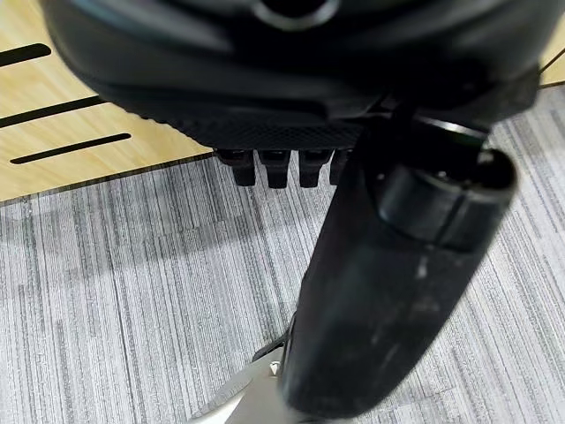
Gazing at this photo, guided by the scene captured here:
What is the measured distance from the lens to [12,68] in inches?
12.84

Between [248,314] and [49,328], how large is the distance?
42.1 cm

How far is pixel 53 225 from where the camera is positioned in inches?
23.93

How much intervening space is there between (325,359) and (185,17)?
77 millimetres

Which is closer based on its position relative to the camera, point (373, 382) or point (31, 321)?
point (373, 382)

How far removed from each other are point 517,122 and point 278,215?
0.795 metres

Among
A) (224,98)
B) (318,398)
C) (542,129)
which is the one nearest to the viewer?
(224,98)

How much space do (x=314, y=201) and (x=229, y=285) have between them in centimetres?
28.7

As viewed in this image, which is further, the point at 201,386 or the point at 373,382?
the point at 201,386

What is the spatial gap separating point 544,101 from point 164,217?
118.3 cm

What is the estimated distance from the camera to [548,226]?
72.1 cm

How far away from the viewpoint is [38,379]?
538 mm

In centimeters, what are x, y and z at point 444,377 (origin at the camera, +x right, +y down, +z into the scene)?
(32.9, 34.4, 59.4)

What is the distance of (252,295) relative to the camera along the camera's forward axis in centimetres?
60.4

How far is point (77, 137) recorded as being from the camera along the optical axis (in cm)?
48.2

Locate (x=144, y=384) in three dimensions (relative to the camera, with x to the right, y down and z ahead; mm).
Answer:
(-315, 336, 553)

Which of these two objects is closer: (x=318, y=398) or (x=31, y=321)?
(x=318, y=398)

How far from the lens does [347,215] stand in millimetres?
51

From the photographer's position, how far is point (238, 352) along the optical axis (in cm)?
57.5

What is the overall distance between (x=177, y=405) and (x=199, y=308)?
19.1 cm

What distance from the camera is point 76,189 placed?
0.631m

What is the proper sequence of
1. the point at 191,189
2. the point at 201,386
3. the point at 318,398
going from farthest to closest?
1. the point at 191,189
2. the point at 201,386
3. the point at 318,398

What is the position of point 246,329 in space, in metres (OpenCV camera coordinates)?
(-0.109, 0.234, 0.587)
